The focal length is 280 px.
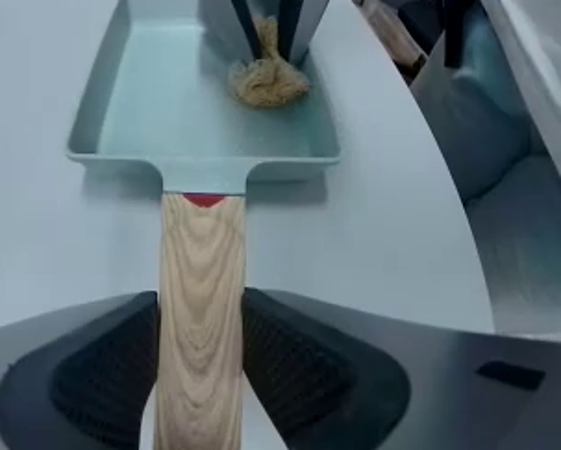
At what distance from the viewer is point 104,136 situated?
15.1 centimetres

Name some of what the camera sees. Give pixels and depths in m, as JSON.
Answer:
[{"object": "pale green rectangular pan", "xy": [169, 82], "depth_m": 0.180}, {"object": "wooden handle", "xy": [202, 367], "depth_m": 0.109}]

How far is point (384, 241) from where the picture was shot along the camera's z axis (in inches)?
7.36

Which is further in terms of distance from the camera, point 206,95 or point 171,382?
point 206,95

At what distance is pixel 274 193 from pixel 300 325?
0.338 feet

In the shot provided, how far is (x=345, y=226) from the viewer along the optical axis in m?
0.183

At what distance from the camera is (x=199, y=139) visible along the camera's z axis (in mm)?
172

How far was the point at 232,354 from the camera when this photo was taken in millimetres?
113

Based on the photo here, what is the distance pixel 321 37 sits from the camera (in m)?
0.243

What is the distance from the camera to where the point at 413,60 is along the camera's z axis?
1.350m

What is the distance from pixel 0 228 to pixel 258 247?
158 mm

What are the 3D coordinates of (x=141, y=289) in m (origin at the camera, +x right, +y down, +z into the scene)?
(-0.070, 0.037, 0.136)

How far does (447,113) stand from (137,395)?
413 millimetres

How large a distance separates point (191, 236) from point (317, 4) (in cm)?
16.4

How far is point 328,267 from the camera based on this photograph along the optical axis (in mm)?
171

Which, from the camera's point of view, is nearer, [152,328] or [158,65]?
[152,328]

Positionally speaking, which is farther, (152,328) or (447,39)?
(447,39)

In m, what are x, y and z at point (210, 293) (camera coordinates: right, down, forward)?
(-0.026, 0.028, 0.108)
